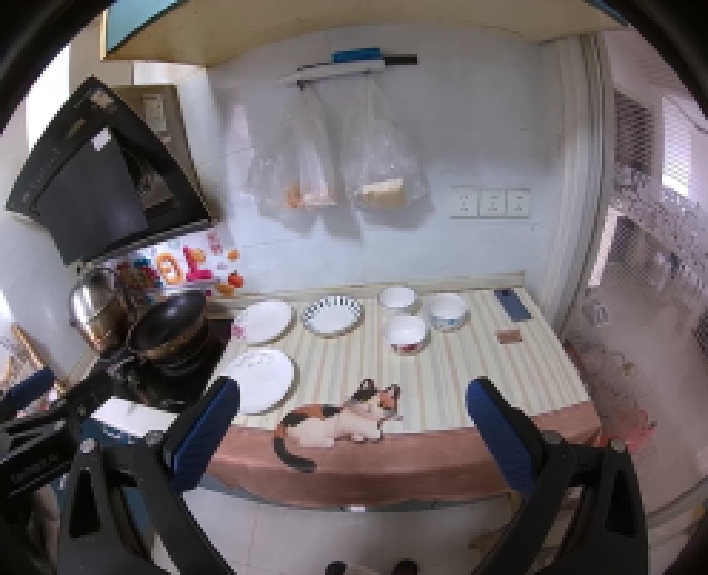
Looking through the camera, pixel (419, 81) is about 49.4 cm away.
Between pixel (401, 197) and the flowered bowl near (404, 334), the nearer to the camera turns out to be pixel (401, 197).
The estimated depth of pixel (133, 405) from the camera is 59.5 cm.
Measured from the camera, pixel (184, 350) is 66.1 cm away.
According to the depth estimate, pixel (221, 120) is 56.2 cm from the camera.
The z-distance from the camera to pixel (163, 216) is 64.7 cm.
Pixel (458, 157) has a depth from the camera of 61.1 cm.
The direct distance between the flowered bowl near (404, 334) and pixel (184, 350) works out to 61.6 cm.
